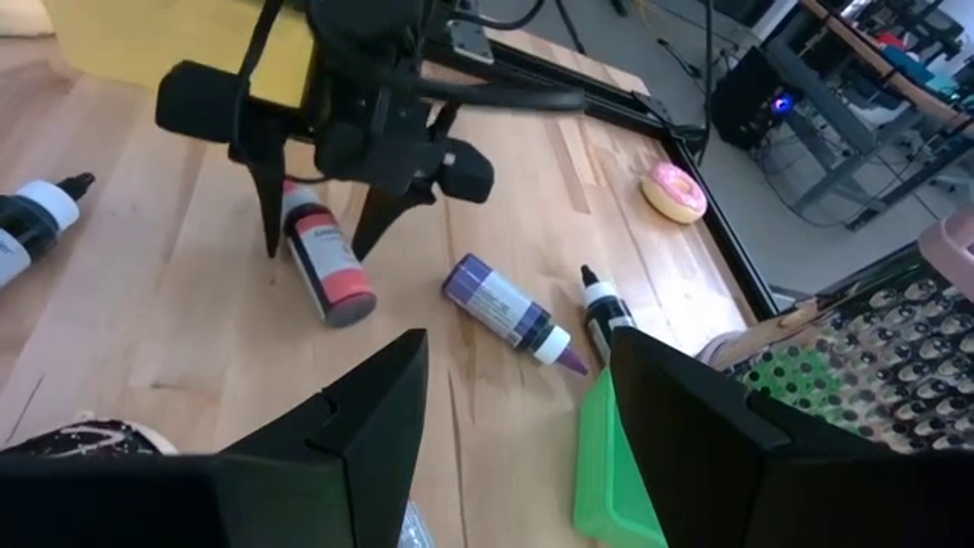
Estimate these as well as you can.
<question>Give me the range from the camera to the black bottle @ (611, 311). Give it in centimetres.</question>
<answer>~39.0 cm</answer>
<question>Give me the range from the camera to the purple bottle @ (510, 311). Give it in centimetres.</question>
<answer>~34.6 cm</answer>
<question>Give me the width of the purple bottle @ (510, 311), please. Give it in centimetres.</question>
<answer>~3.3 cm</answer>
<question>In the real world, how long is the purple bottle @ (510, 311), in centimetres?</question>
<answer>~12.1 cm</answer>
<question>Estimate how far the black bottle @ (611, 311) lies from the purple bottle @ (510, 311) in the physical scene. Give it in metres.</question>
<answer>~0.093 m</answer>
